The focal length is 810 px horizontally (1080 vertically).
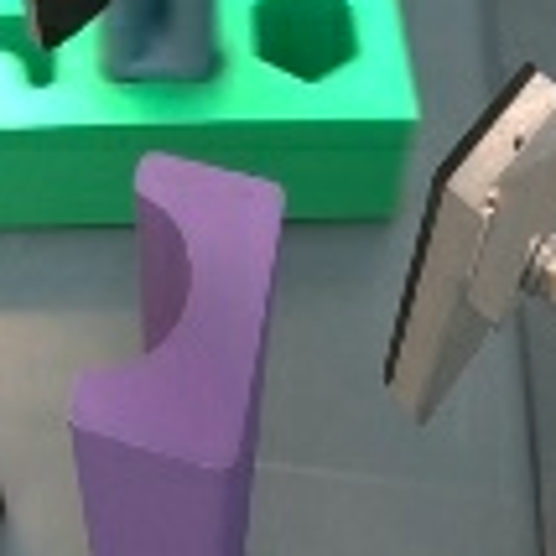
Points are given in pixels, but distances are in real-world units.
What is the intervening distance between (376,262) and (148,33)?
0.423 ft

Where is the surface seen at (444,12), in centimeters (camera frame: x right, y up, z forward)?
(9.1, 11.1, 46.8)

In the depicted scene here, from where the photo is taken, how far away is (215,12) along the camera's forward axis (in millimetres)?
341

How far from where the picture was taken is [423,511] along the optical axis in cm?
32.4

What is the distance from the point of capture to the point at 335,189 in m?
0.38

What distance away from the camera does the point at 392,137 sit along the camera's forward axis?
1.183 feet

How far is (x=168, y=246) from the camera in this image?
192 millimetres

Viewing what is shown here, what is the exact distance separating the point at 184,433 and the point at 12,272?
0.737 feet

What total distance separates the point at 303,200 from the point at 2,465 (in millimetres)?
161

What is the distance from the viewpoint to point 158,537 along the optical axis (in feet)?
0.60

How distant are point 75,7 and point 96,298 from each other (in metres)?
0.21

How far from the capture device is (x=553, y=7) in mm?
426

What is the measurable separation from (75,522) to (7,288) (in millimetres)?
93

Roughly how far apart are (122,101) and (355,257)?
4.70 inches

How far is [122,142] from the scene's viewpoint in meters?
0.34

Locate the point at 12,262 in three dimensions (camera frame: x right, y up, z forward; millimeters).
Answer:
(-121, 5, 361)

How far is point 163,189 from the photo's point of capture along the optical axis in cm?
19.0

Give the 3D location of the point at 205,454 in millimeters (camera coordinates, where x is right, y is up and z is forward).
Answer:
(-15, -26, 158)

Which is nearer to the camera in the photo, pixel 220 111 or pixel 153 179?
pixel 153 179
